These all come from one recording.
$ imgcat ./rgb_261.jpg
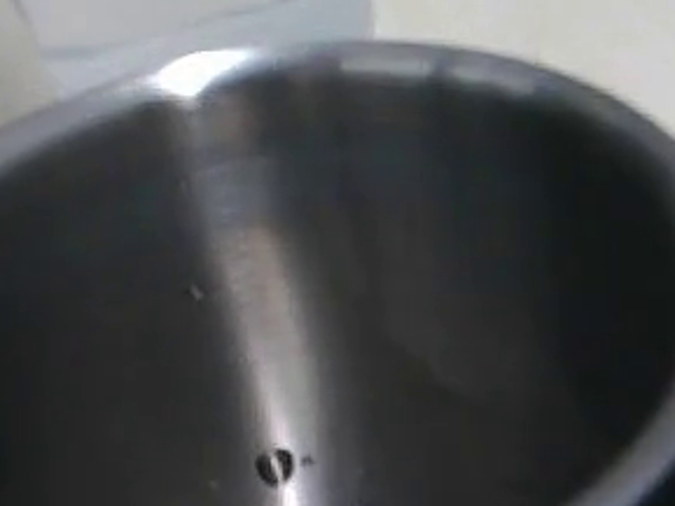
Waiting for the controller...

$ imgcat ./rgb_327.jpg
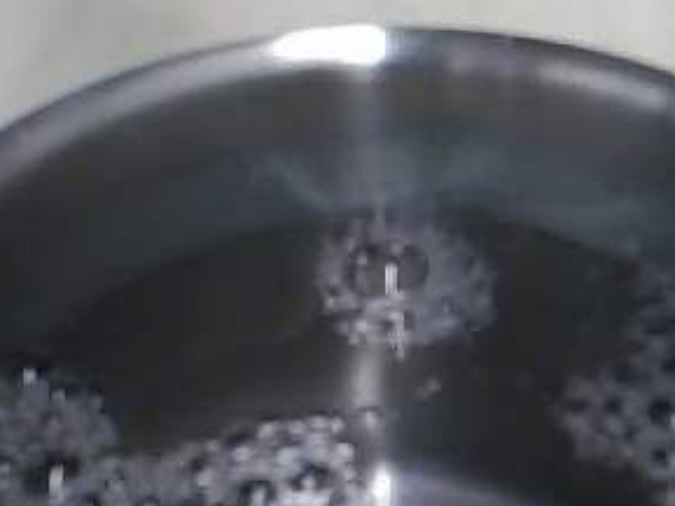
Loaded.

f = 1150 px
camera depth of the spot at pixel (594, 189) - 0.130 meters
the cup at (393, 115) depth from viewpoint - 0.135 meters
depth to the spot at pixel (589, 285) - 0.132 meters
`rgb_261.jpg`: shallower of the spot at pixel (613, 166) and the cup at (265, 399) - the spot at pixel (613, 166)
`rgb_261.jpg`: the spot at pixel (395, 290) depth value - 0.124 meters
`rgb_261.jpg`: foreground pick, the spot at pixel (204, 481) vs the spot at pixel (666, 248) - the spot at pixel (666, 248)
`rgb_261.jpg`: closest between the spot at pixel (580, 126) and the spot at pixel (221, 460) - the spot at pixel (580, 126)
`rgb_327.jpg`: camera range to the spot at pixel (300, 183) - 0.138 meters
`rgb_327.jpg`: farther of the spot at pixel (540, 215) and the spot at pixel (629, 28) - the spot at pixel (629, 28)
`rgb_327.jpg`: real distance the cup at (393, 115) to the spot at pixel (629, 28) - 0.152 meters
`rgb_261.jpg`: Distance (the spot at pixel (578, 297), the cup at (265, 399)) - 0.043 meters
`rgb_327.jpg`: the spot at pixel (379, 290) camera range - 0.141 meters
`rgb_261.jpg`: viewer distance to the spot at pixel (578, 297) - 0.106 meters
